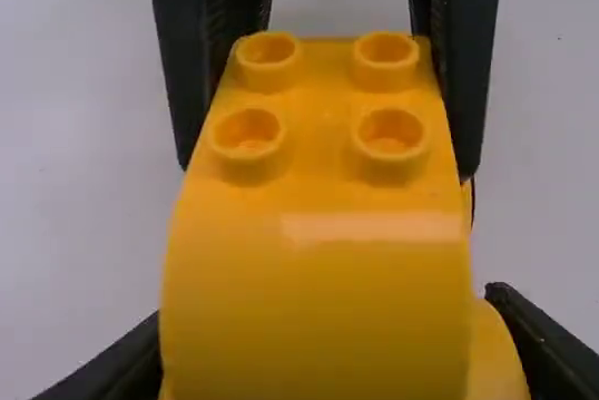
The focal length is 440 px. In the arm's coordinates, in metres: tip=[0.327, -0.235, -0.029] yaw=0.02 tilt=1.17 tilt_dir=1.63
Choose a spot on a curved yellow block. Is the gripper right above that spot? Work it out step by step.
Curved yellow block: pixel (369, 231)
Going straight down, the gripper lands at: (346, 309)
Offset right in the image ≈ 0.007 m
Offset up in the image ≈ -0.011 m (measured parallel to the ground, though from here the point appears above the landing spot)
Image right, in the arm's axes = (cos(yaw), sin(yaw)) = (cos(0.02), sin(0.02)) = (1.000, 0.020)
Image up, in the arm's axes = (-sin(yaw), cos(yaw)) = (-0.020, 1.000)
Move = offset right * image right + offset up * image up = 0.007 * (1.000, 0.020) + (-0.011) * (-0.020, 1.000) = (0.007, -0.011) m
Goal = tip + move = (0.327, -0.235) + (0.007, -0.011) = (0.334, -0.246) m
Distance to move = sqrt(0.007^2 + (-0.011)^2) = 0.013 m
Lined up (within 0.02 m)? 0.013 < 0.02, so yes
